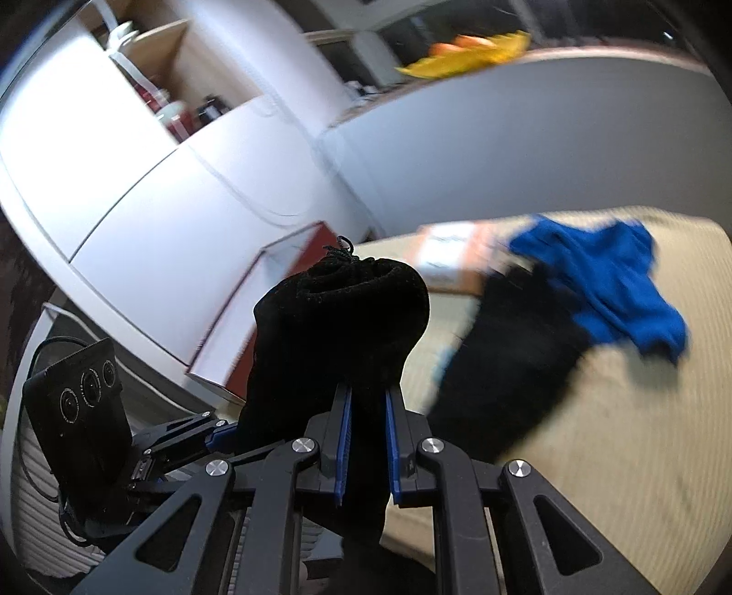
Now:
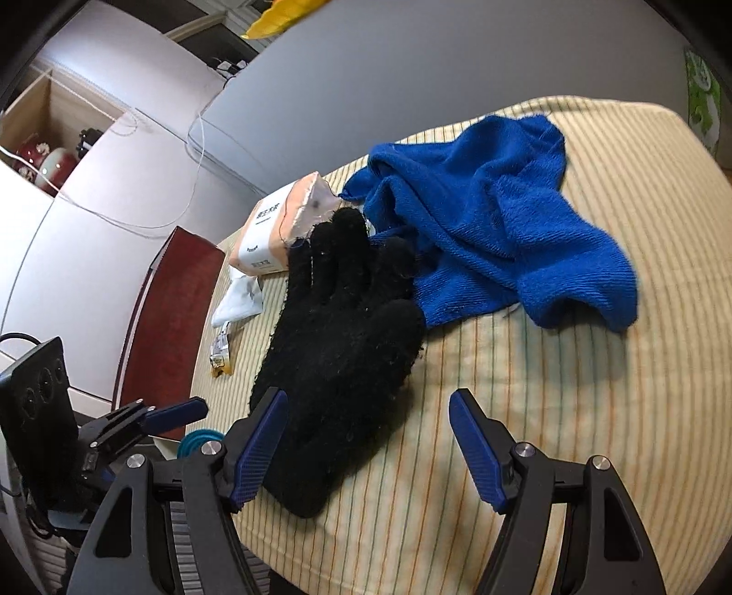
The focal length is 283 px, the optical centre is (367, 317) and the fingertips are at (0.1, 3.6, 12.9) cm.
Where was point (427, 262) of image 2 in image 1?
[579, 308]
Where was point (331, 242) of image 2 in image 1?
[522, 281]
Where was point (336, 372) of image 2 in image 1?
[532, 366]
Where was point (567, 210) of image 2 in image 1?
[655, 291]
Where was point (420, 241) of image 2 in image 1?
[578, 294]
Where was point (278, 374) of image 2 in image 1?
[473, 366]
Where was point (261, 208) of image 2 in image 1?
[435, 234]
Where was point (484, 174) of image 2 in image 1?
[611, 259]
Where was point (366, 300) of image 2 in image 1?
[549, 324]
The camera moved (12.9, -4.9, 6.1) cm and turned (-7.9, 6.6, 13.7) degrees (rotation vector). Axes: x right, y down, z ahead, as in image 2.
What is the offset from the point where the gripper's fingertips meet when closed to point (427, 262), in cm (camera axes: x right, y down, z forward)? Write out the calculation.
Same point in image 1: (579, 308)
Lens distortion: too large to triangulate
Depth by eye ≈ 16.8 cm
Right of the camera = (x − centre x) × depth / focal length = (427 − 367) × 16.8 / 283 = 3.6 cm
Down from the camera = (y − centre y) × depth / focal length = (262 − 317) × 16.8 / 283 = -3.3 cm
Offset = (right, down, depth) − fingertips = (3.6, -3.3, 16.8) − (0.1, 3.6, 12.9) = (3.5, -6.9, 3.9) cm
Between the fingers? no
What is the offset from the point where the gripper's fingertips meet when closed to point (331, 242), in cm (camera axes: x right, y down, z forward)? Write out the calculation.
Same point in image 1: (522, 281)
Lens distortion: too large to triangulate
Depth by eye ≈ 18.4 cm
Right of the camera = (x − centre x) × depth / focal length = (331 − 367) × 18.4 / 283 = -2.3 cm
Down from the camera = (y − centre y) × depth / focal length = (242 − 317) × 18.4 / 283 = -4.9 cm
Offset = (right, down, depth) − fingertips = (-2.3, -4.9, 18.4) − (0.1, 3.6, 12.9) = (-2.4, -8.5, 5.5) cm
Between the fingers? no
